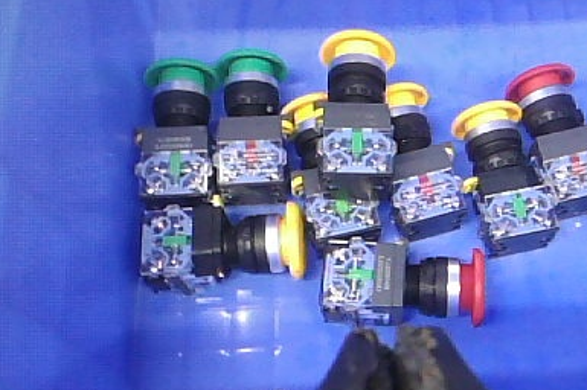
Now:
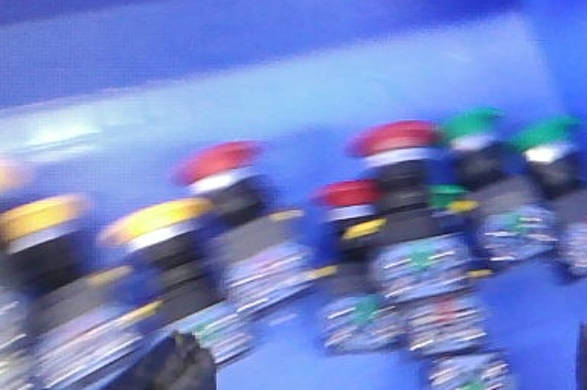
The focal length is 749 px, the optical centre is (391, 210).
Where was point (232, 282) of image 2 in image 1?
[546, 174]
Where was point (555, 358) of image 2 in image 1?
out of view
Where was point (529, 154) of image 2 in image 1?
out of view
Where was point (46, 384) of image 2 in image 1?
[394, 220]
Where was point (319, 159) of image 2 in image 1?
out of view
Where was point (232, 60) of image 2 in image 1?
[556, 14]
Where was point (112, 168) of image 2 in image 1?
[450, 82]
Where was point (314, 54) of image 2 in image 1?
out of view
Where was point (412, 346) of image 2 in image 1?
out of view
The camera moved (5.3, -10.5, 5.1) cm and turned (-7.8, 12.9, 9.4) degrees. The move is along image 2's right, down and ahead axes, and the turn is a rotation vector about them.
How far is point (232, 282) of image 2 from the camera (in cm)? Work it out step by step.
Same point in image 1: (546, 174)
Lens distortion: small
Corrected for the turn = (546, 174) rotated by (7.8, -12.9, -9.4) degrees = (361, 61)
Disparity in y = 61 - 282 = -221 px
Pixels from centre = 61 - 210 = -149 px
Depth = (focal length * move down - pixels from centre * move ahead) / disparity = (749 * (-10.5) - (-149) * 5.1) / (-221) = (-7864.5 - (-759.9)) / (-221) = -7104.6 / (-221) = 32.1 cm
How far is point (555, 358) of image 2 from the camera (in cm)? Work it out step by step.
Same point in image 1: out of view, so can't triangulate
Depth: about 35.8 cm
